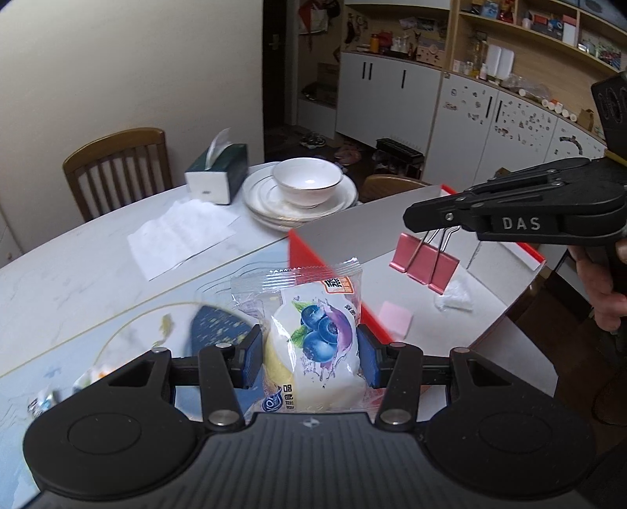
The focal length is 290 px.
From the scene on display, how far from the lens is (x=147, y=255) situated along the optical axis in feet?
1.40

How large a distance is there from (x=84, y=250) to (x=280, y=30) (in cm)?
296.3

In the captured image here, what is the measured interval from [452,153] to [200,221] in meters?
1.80

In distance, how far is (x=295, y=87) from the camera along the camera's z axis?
267.3 cm

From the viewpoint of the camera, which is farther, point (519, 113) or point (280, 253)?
point (519, 113)

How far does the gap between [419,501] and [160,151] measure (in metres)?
1.17

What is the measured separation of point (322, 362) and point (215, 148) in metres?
0.50

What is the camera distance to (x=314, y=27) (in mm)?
2182

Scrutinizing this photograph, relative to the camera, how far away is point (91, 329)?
1.037 ft

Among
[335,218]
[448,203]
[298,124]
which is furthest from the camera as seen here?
[298,124]

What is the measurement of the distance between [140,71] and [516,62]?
211.7 cm

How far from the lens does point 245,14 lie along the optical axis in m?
0.88

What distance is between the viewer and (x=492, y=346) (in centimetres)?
32.9

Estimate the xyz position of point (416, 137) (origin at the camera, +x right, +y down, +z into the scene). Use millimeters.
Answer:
(768, -898, 1901)

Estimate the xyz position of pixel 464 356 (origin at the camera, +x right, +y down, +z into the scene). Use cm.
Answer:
(5.3, 3.3, 8.7)

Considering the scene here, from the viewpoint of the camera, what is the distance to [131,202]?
41.24 inches

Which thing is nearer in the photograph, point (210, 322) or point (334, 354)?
point (334, 354)

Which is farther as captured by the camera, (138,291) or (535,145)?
(535,145)

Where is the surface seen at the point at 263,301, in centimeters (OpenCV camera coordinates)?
(-2.4, 2.1, 15.0)

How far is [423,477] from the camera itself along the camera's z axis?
4.0cm

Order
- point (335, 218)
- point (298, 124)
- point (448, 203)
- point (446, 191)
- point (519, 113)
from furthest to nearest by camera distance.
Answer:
point (298, 124) > point (519, 113) > point (446, 191) > point (335, 218) > point (448, 203)

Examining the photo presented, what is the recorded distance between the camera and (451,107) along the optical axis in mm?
1566

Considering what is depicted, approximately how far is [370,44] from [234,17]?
1.60 m
